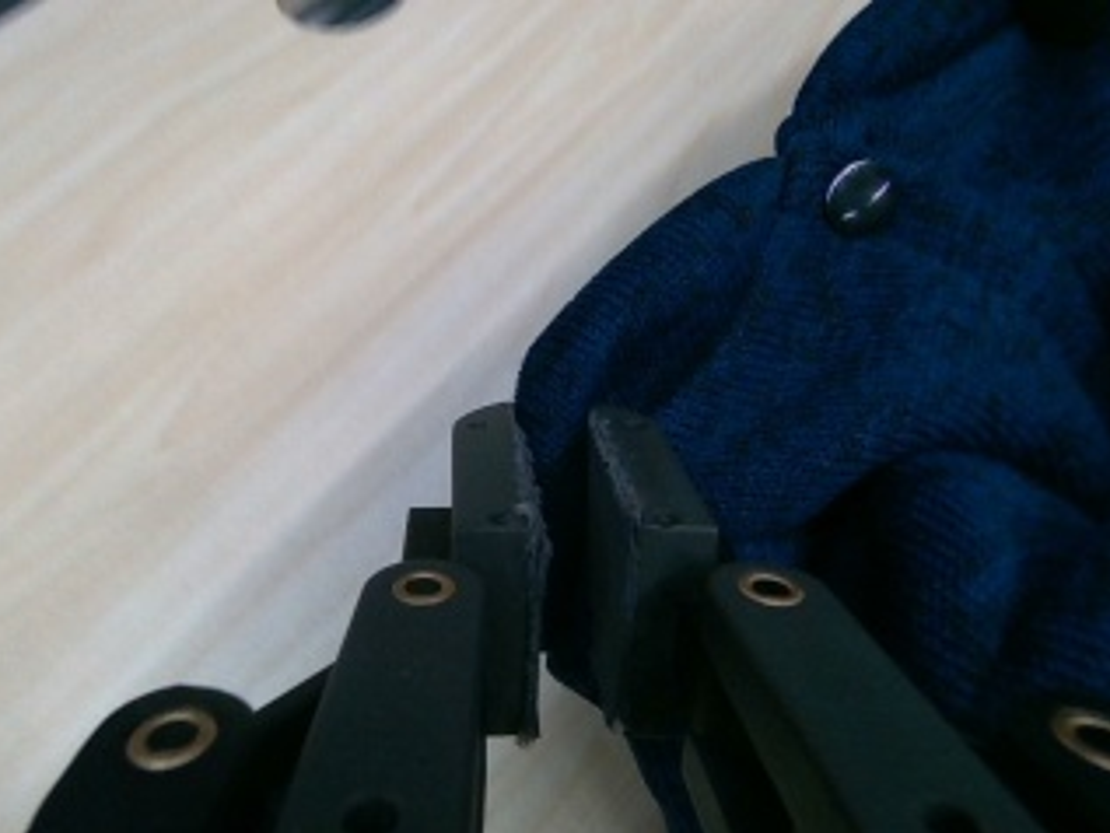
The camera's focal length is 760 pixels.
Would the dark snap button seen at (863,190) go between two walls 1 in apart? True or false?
true

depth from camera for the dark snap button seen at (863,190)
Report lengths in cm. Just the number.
12.7

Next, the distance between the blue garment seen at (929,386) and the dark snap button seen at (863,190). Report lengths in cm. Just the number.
3.8

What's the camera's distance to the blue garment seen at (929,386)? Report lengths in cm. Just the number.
11.0

